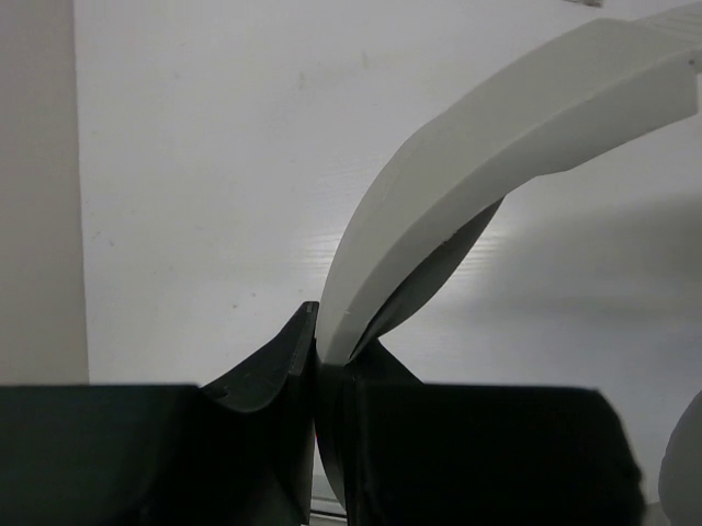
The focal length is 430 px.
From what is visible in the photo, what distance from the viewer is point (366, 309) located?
88 mm

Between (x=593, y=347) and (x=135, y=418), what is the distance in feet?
1.154

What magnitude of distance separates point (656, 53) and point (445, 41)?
0.335 m

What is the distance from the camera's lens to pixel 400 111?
0.373 metres

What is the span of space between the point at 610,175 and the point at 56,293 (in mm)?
554

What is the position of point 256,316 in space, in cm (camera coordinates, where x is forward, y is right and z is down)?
(42.3, -9.3, 4.8)

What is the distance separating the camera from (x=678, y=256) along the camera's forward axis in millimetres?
300

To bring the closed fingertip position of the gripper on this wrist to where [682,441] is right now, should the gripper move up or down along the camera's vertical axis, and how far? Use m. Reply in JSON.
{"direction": "down", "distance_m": 0.051}

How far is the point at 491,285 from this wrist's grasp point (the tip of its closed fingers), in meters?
0.229

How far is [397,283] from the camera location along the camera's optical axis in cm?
8.5

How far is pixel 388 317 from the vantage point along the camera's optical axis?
0.317ft

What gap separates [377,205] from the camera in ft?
0.312

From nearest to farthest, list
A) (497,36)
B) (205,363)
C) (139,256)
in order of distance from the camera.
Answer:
(497,36) → (205,363) → (139,256)

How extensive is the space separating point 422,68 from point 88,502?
15.49 inches

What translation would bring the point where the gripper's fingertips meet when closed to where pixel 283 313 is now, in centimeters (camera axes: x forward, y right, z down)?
(26.3, -5.8, 2.8)

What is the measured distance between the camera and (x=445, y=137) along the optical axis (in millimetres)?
86

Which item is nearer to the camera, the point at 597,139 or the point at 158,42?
the point at 597,139

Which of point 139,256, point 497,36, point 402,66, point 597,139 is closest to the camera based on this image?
point 597,139

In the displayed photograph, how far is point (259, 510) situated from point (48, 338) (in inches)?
20.44

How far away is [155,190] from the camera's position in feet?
1.542

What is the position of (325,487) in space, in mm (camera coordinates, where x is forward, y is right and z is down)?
(404, -24, 208)

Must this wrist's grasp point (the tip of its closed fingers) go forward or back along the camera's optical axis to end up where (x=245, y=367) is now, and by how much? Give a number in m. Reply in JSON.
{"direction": "back", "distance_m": 0.061}

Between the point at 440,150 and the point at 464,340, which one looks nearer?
the point at 440,150

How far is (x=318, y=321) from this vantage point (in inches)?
4.12

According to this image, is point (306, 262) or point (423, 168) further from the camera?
point (306, 262)

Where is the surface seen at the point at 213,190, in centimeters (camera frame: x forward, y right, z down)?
(44.2, -14.2, -7.9)

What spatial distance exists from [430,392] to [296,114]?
410 mm
